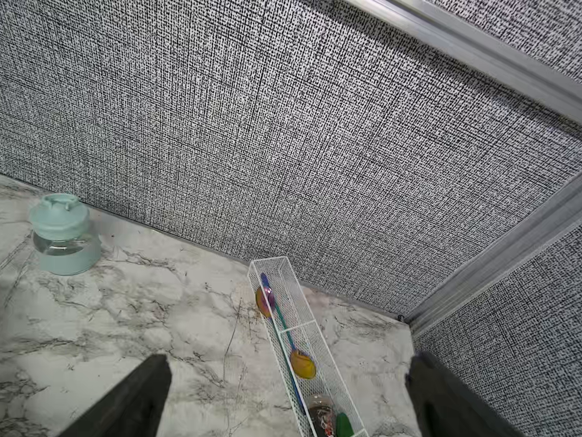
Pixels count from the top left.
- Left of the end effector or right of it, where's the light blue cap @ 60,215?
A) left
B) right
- A) left
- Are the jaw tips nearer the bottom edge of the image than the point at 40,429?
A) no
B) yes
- A) no
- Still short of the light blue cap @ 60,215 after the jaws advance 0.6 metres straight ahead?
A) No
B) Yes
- A) No
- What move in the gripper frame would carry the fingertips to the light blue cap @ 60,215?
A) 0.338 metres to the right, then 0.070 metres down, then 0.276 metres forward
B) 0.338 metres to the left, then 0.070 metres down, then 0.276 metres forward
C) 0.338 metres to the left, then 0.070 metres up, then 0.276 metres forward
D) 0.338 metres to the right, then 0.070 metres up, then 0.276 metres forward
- B) 0.338 metres to the left, then 0.070 metres down, then 0.276 metres forward
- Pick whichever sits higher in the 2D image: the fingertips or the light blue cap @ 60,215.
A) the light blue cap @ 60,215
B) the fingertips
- A) the light blue cap @ 60,215
